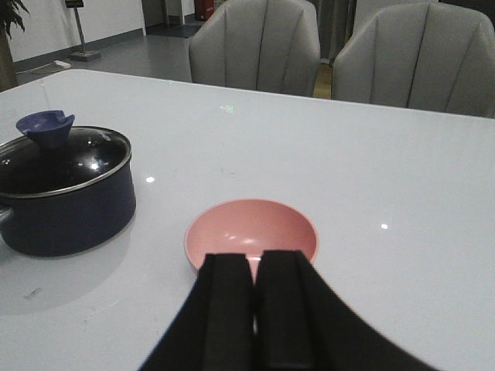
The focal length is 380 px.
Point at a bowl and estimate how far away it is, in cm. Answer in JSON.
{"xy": [251, 227], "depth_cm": 44.0}
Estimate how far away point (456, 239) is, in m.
0.466
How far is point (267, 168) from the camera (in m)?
0.617
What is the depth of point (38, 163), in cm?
43.2
